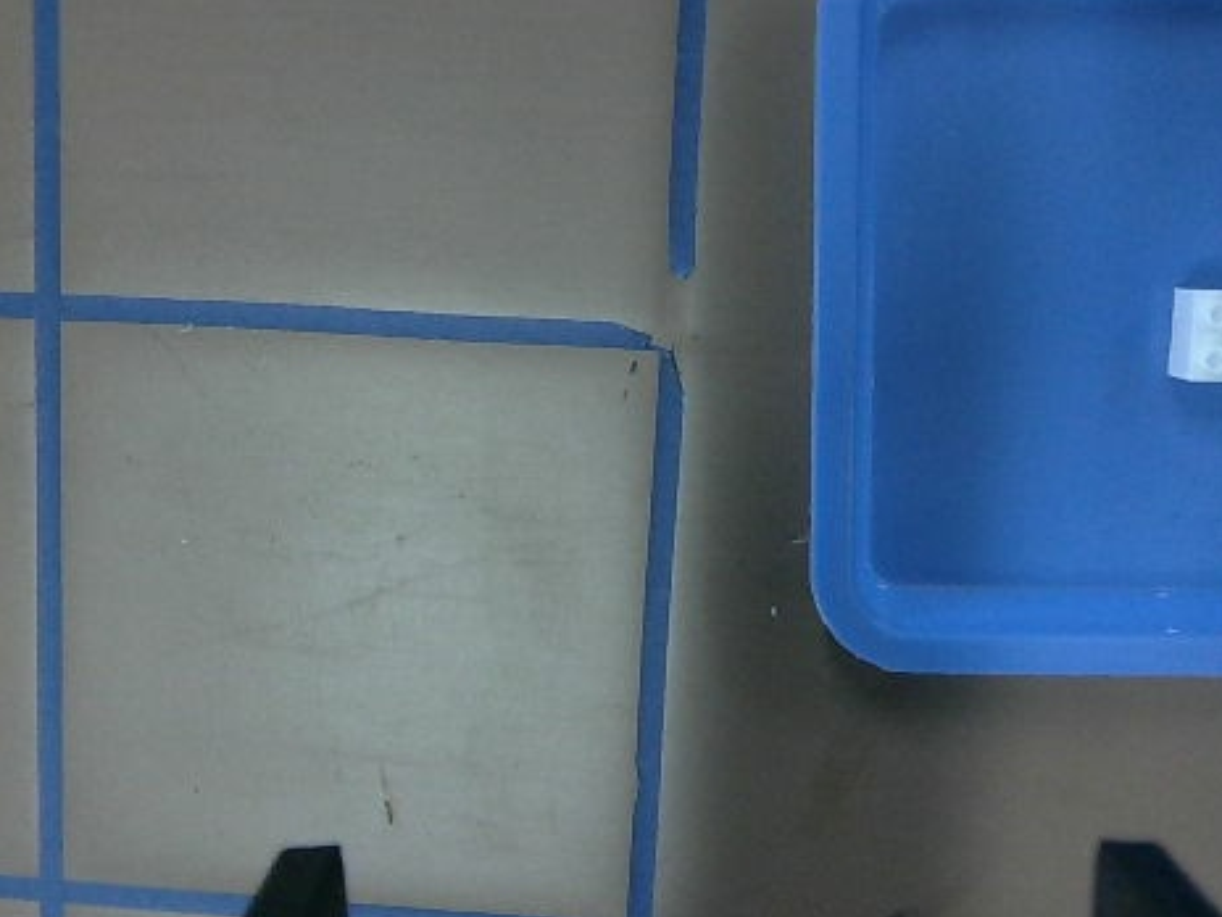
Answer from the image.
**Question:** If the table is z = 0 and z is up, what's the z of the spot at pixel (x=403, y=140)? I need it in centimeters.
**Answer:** It's 0.0 centimetres up.

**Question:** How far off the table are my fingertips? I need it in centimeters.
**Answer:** I'd estimate 30.7 centimetres.

